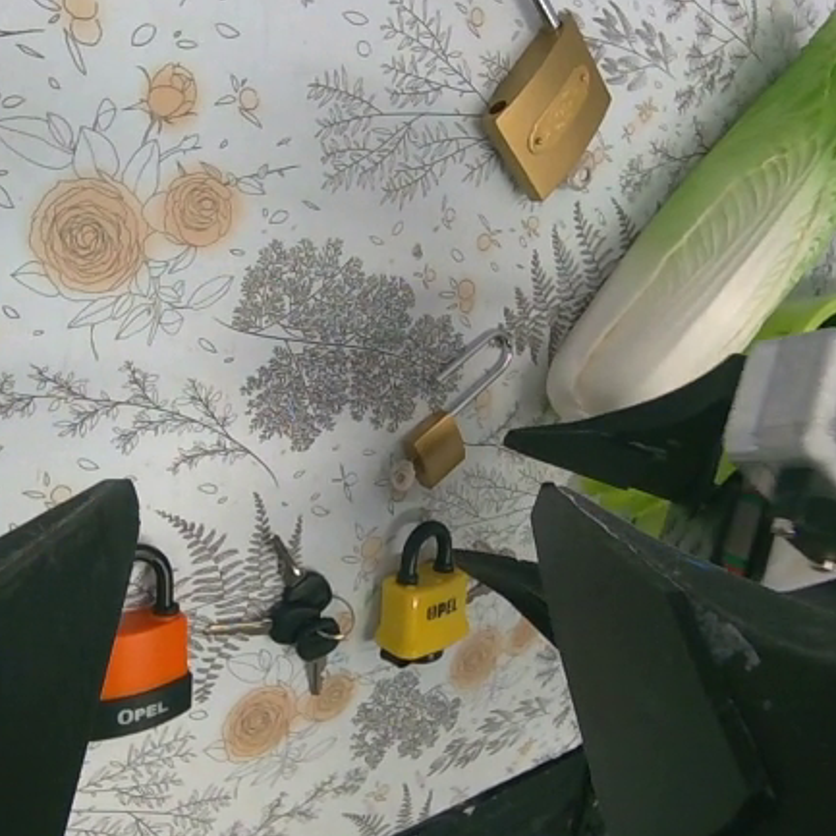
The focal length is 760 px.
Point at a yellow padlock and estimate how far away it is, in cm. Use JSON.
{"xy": [423, 618], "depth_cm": 36.5}
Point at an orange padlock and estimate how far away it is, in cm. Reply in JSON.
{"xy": [149, 686], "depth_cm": 28.9}
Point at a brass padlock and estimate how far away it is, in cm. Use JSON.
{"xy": [547, 107], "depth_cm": 33.5}
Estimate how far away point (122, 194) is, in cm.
25.6
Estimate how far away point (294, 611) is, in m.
0.340
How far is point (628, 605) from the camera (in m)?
0.103
